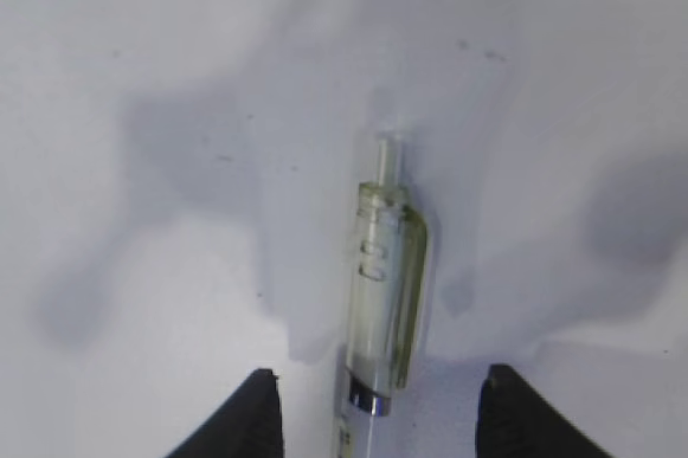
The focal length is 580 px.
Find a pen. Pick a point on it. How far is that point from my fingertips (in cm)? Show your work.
Where the fingertips would meet: at (375, 383), depth ≈ 12.1 cm
Pen: at (391, 230), depth ≈ 12.2 cm
Ahead = object depth - fingertip depth = 12.2 - 12.1 = 0.1 cm
Right of the fingertips ≈ 0.3 cm
Down from the fingertips ≈ -3.2 cm
Distance = sqrt(ahead^2 + right^2 + down^2) = sqrt(0.1^2 + 0.3^2 + (-3.2)^2) = 3.2 cm
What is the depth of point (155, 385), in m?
0.143
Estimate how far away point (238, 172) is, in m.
0.127
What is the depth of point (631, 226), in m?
0.129
